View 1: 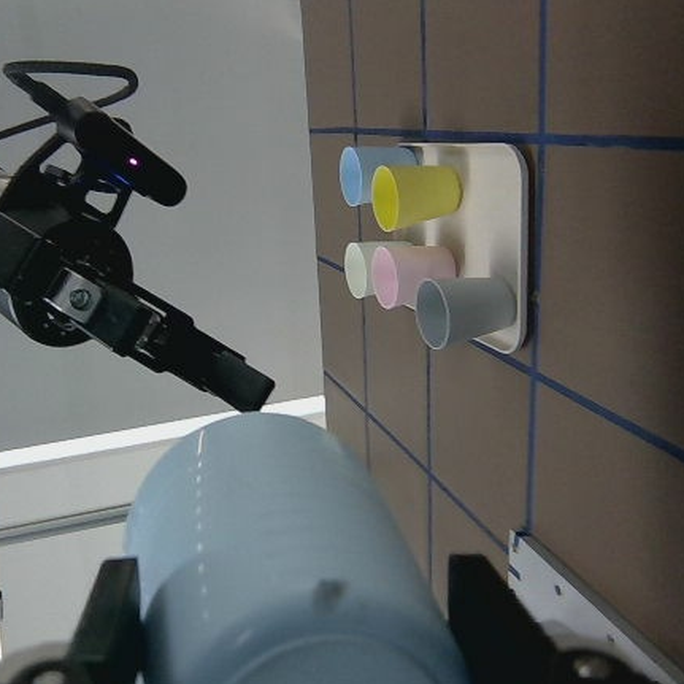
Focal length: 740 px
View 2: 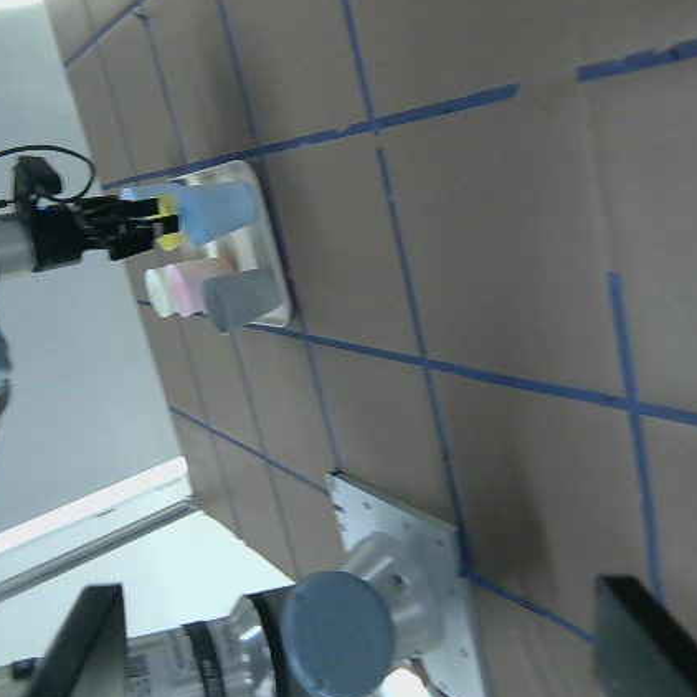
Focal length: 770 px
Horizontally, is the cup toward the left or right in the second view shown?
left
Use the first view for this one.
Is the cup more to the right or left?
right
